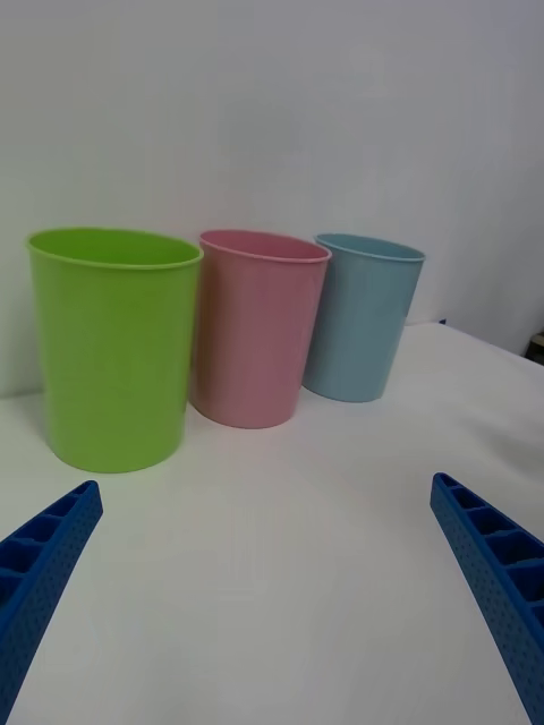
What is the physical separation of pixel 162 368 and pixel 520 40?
88.0cm

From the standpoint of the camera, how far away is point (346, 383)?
633 millimetres

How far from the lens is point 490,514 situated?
0.128 m

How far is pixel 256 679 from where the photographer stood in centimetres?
28.9

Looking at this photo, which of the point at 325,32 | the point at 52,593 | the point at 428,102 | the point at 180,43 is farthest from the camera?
the point at 428,102

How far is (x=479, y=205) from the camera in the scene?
0.949 metres

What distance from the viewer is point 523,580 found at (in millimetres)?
106

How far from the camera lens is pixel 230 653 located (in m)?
0.301

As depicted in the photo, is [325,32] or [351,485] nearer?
[351,485]

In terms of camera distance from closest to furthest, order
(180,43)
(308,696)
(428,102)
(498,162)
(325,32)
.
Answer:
(308,696)
(180,43)
(325,32)
(428,102)
(498,162)

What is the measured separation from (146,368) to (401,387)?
443mm

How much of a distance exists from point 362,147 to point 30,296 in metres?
0.531

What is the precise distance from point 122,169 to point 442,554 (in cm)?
52.1

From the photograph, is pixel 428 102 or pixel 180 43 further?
pixel 428 102

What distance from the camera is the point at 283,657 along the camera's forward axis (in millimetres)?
303

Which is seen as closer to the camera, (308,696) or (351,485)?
(308,696)

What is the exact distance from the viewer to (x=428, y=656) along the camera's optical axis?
1.046ft

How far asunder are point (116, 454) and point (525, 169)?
41.30 inches

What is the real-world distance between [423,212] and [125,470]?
71.8 centimetres

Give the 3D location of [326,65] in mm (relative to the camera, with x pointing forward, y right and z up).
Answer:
(595, 76, 405)

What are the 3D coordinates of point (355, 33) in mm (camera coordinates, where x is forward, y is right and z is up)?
(599, 115, 451)

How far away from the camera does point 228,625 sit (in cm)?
31.9

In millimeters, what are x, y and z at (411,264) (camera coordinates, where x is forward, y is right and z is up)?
(565, 180, 128)
